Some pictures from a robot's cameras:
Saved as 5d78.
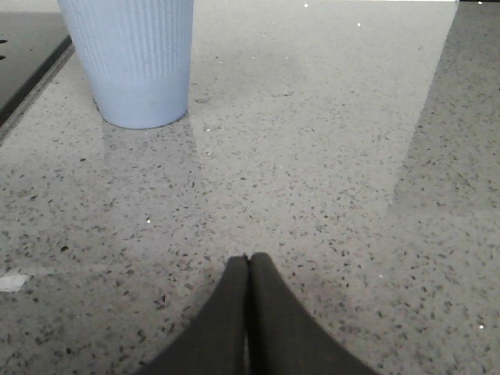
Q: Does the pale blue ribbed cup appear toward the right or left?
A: Left.
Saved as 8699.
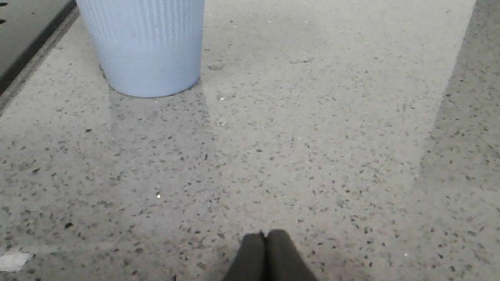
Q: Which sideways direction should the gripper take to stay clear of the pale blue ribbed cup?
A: Right.
